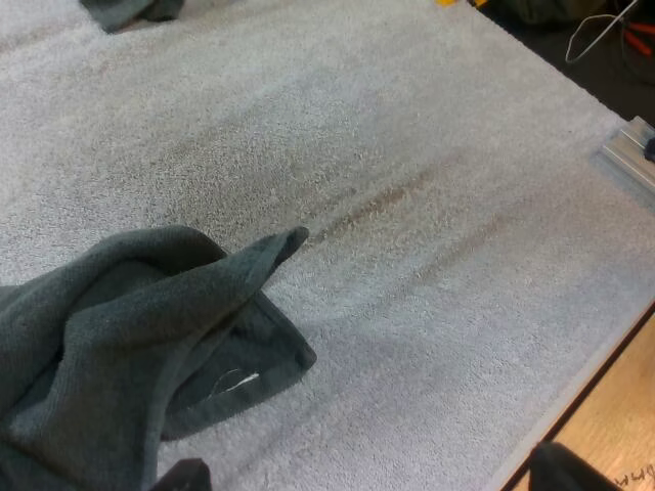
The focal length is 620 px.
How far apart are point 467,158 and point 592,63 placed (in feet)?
1.679

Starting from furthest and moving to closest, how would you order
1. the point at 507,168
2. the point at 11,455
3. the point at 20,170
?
the point at 507,168 > the point at 20,170 > the point at 11,455

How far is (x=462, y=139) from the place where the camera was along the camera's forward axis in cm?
49.9

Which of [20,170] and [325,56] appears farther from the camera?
[325,56]

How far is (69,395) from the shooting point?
0.320 m

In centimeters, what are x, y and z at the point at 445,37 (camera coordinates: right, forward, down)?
(9.5, 57.1, -20.0)

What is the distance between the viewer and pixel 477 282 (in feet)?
1.403

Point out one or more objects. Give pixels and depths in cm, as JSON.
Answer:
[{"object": "plate", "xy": [637, 155], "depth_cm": 51.3}, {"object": "towel", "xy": [134, 327], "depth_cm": 33.7}]

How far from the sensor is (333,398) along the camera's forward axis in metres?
0.360

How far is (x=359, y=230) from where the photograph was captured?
428 mm

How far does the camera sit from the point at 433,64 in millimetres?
544

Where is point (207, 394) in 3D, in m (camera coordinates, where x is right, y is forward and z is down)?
(-0.074, 0.343, 0.076)

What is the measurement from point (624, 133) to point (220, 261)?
1.193ft

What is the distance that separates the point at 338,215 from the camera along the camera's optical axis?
0.430 meters

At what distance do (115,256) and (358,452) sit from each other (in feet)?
0.571

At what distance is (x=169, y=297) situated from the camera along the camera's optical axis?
339 mm

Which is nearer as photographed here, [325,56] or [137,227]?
[137,227]

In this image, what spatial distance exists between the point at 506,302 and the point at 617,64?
63.1 centimetres
